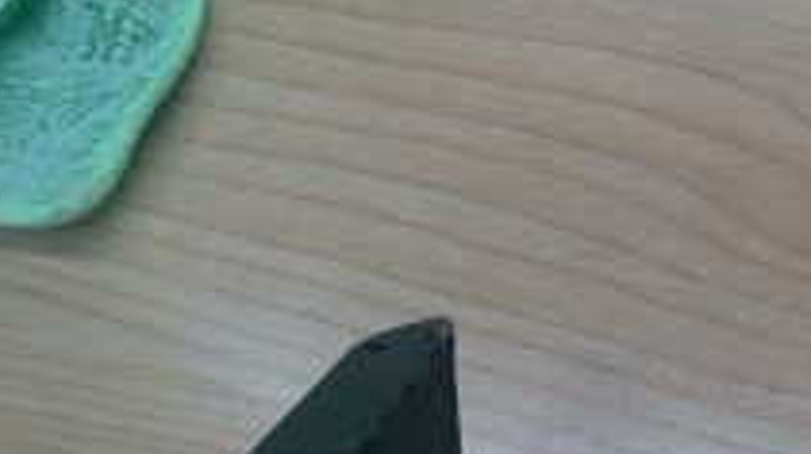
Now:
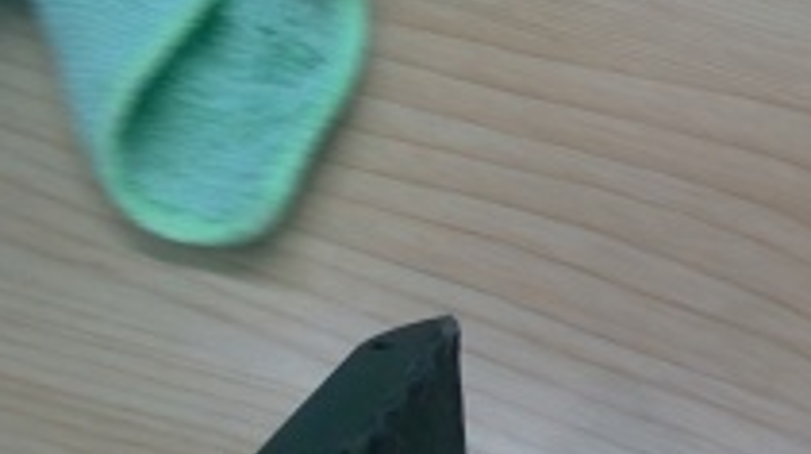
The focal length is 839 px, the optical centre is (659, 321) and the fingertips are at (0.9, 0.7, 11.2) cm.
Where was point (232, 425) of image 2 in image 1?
[66, 407]
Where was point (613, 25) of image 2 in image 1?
out of view
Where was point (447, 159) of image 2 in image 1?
[291, 128]
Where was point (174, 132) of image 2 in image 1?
out of view
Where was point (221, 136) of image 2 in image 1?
[46, 116]
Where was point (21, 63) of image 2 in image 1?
out of view
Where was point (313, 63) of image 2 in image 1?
[144, 38]
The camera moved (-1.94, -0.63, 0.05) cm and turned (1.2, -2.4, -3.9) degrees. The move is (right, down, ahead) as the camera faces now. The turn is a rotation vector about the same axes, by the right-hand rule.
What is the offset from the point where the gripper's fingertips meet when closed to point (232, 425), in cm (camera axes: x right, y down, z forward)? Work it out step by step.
Same point in image 1: (66, 407)
Lens distortion: small
With the camera's turn undone = (66, 407) rotated by (-1.2, 2.4, 3.9) degrees = (111, 384)
Shift in x = 111 - 232 = -121 px
Pixels from centre = 111 - 659 = -548 px
Depth = (focal length * move right - pixels from centre * move ahead) / shift = (839 * (-1.94) - (-548) * 0.05) / (-121) = (-1627.66 - (-27.4)) / (-121) = -1600.26 / (-121) = 13.2 cm
Right of the camera = (x - centre x) * depth / focal length = (232 - 659) * 13.2 / 839 = -6.7 cm
Down from the camera = (y - centre y) * depth / focal length = (425 - 321) * 13.2 / 839 = 1.6 cm
From the fingertips = (right, down, depth) - fingertips = (-6.7, 1.6, 13.2) - (0.9, 0.7, 11.2) = (-7.6, 0.9, 2.0) cm
Is that point where the fingertips would close? no
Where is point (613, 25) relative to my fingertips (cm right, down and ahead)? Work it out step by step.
Same point in image 1: out of view, so can't triangulate
Depth by eye ≈ 17.6 cm
Right of the camera = (x - centre x) * depth / focal length = (613 - 659) * 17.6 / 839 = -1.0 cm
Down from the camera = (y - centre y) * depth / focal length = (25 - 321) * 17.6 / 839 = -6.2 cm
From the fingertips = (right, down, depth) - fingertips = (-1.0, -6.2, 17.6) - (0.9, 0.7, 11.2) = (-1.9, -6.9, 6.4) cm
Is that point where the fingertips would close? no
